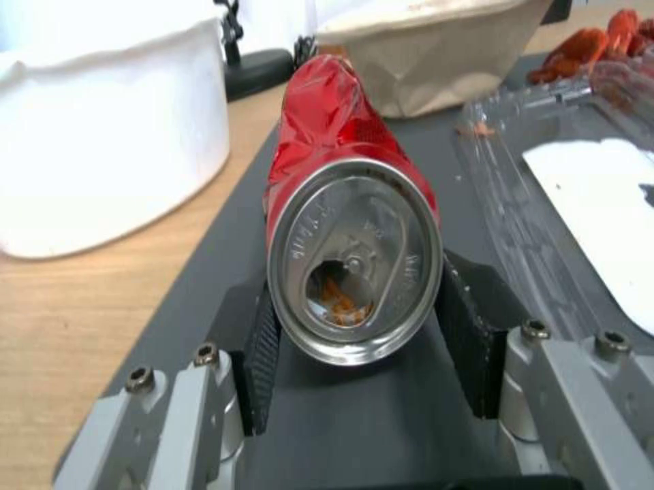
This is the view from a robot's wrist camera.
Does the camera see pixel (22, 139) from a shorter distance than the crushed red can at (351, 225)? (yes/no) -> no
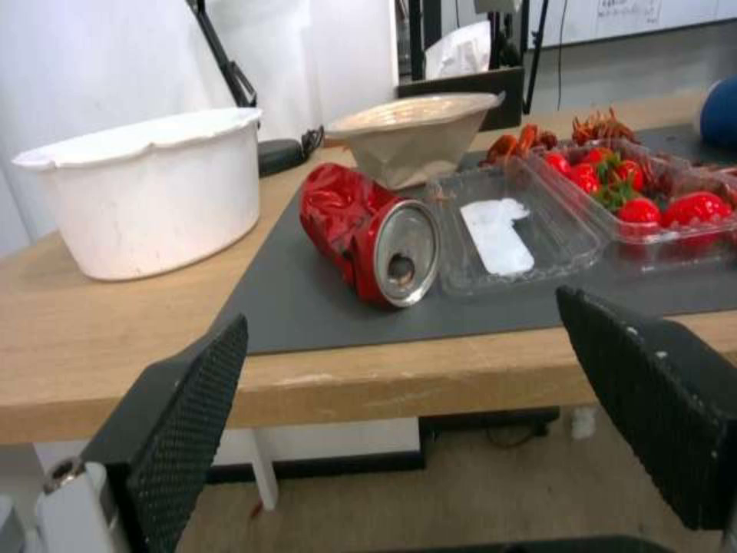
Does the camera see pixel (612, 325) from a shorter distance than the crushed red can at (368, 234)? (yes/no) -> yes
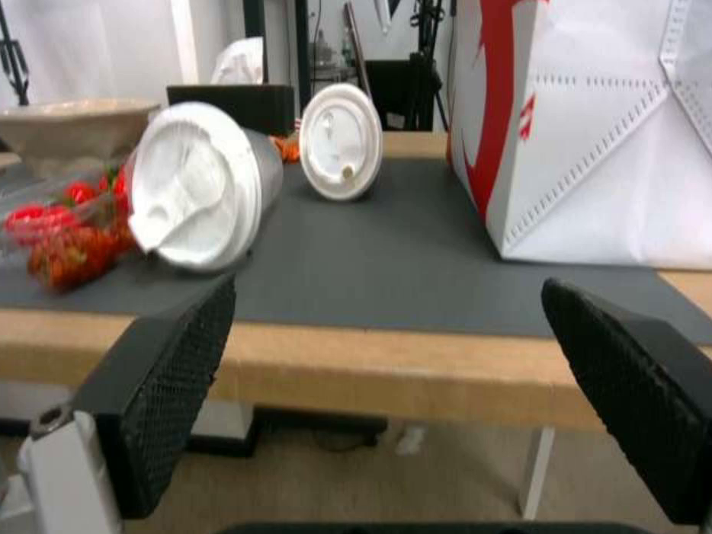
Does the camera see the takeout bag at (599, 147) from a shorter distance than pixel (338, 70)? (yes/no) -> yes
